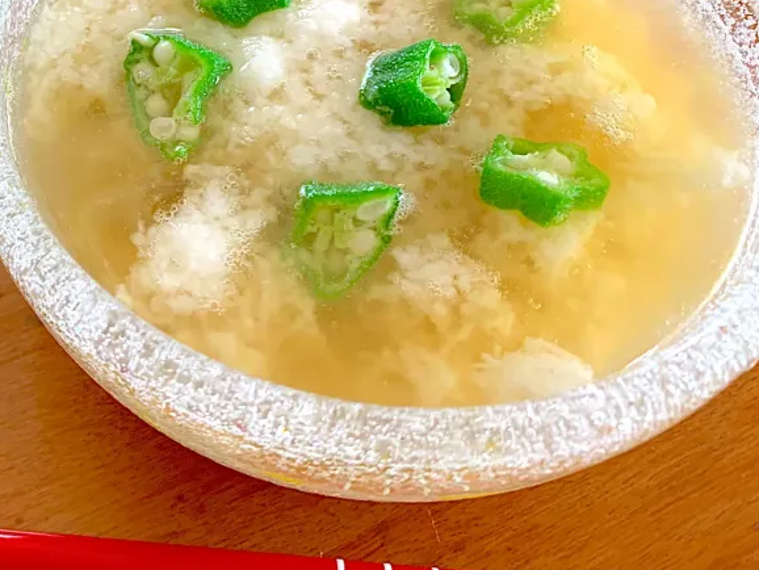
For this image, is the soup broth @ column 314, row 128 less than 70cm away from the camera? yes
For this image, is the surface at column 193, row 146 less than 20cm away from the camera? no
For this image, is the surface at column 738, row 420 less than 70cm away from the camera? yes
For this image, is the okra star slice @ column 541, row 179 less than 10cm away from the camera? no
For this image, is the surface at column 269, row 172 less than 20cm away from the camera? no
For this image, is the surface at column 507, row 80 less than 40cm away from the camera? yes
